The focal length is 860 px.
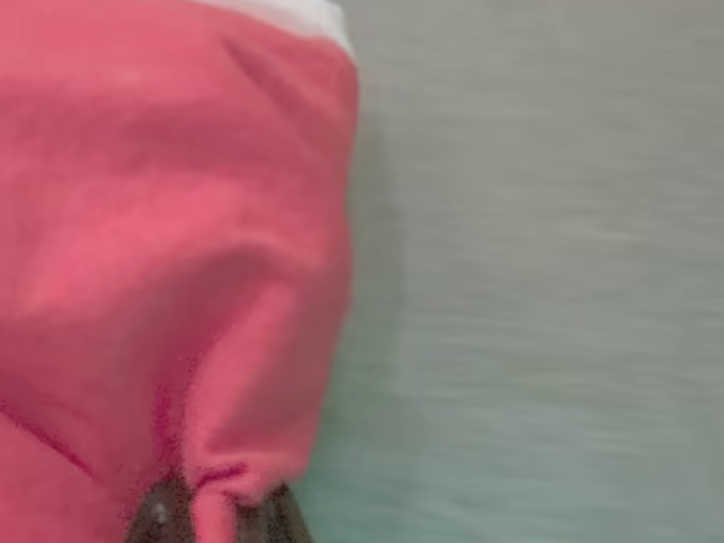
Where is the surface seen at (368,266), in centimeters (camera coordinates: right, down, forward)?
(0.1, -0.1, 14.8)

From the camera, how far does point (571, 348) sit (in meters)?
0.14

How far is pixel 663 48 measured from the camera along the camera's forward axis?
0.21m

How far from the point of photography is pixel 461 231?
0.16 m

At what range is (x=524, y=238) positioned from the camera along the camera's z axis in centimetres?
15.9

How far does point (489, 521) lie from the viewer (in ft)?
0.40

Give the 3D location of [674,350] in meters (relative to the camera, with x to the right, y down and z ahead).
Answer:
(0.049, 0.013, 0.147)

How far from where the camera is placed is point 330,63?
16.3 cm

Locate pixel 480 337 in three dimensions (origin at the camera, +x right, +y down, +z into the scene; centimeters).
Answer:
(1.8, 1.1, 14.2)

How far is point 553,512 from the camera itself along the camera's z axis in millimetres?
123

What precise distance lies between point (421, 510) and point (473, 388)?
23 millimetres

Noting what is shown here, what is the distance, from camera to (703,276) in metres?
0.16

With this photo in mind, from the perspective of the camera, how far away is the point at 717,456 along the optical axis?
0.13 meters
